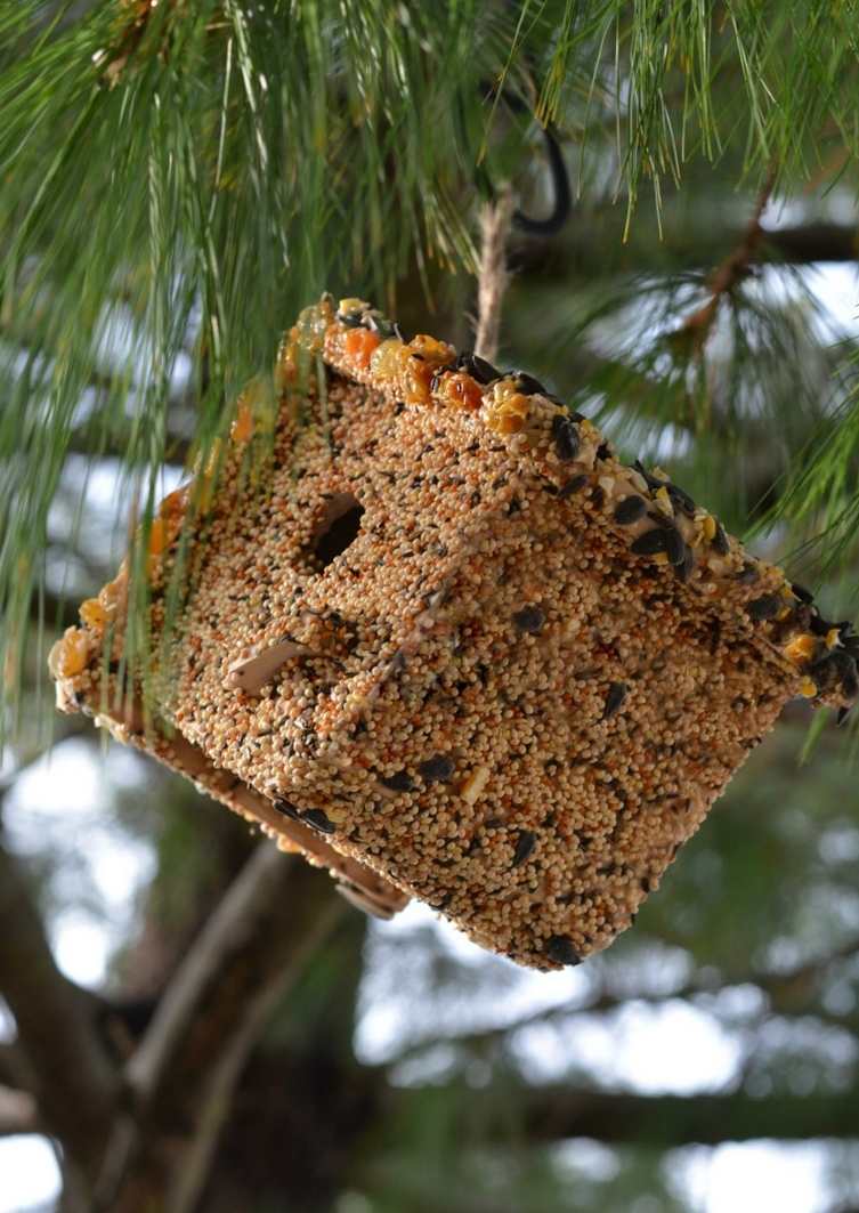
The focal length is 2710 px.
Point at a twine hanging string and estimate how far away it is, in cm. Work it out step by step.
Position in the image: (493, 271)
Edge pixels: (487, 361), (504, 184)
Apparent size = sqrt((504 - 487)**2 + (361 - 184)**2) = 178 px
Real size ~ 5.5 cm
Distance = focal length * real size / apparent size = 2710 * 5.5 / 178 = 83.7 cm
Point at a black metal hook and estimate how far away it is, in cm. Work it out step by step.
Position in the image: (554, 174)
Edge pixels: (511, 89), (556, 234)
Apparent size = sqrt((556 - 511)**2 + (234 - 89)**2) = 152 px
Real size ~ 4.9 cm
Distance = focal length * real size / apparent size = 2710 * 4.9 / 152 = 87.4 cm
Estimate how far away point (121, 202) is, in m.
0.71
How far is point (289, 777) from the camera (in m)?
0.71
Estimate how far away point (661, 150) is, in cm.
69.6
